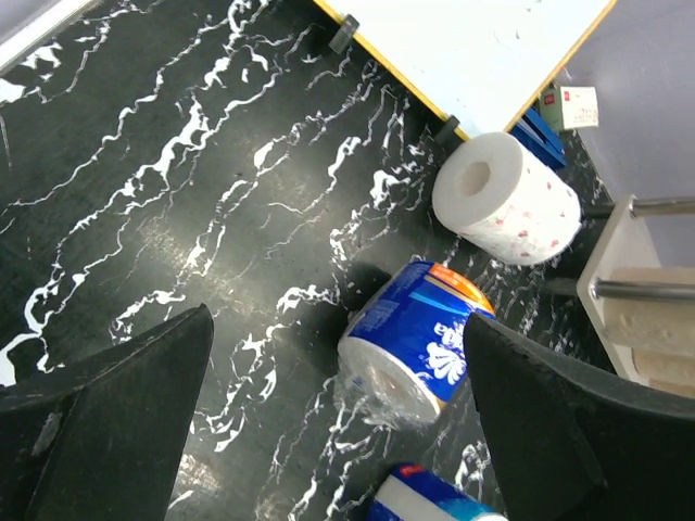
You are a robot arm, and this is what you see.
claw tip to the white roll at pixel 497,198 distance: 30.0 cm.
forward gripper travel left to the whiteboard at pixel 476,59: 34.1 cm.
left or right from the fingertips to the whiteboard at pixel 476,59: Right.
